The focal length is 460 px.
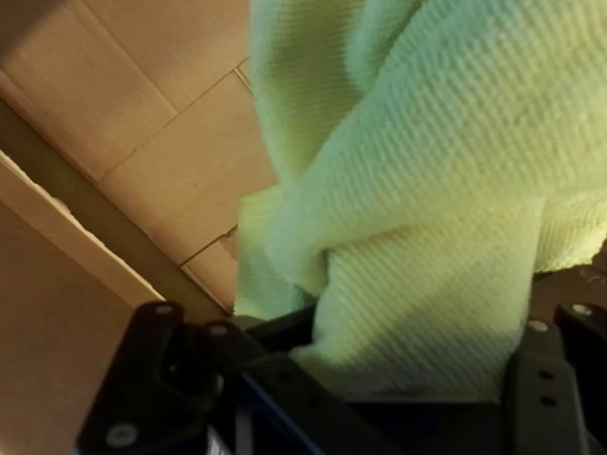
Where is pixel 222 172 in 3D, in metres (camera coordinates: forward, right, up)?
(0.435, -0.077, 0.052)

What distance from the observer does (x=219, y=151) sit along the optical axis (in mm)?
424

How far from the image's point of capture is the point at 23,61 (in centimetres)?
36.4

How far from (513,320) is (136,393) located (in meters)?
0.082

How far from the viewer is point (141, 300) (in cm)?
35.3

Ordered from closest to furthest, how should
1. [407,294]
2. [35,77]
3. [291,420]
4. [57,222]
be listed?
[291,420] < [407,294] < [57,222] < [35,77]

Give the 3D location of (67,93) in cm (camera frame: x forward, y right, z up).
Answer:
(37.9, -20.0, 11.4)

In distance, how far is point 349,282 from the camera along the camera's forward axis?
0.103 meters

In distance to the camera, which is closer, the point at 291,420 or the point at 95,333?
the point at 291,420

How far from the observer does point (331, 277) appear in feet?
0.347

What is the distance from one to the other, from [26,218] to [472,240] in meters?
0.299

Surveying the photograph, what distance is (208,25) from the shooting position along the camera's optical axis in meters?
0.364

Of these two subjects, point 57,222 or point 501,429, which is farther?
point 57,222

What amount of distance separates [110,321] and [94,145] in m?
0.173

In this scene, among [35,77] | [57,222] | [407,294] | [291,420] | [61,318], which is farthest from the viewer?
[35,77]

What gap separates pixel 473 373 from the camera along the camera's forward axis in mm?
98

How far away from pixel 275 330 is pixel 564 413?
2.46 inches

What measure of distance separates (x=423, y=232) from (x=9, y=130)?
0.390m

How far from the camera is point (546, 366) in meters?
0.096

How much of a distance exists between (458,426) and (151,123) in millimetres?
373

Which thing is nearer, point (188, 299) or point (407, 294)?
point (407, 294)

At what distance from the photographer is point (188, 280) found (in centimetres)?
47.7

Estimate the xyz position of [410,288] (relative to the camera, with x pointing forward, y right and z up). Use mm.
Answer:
(100, 22, -13)
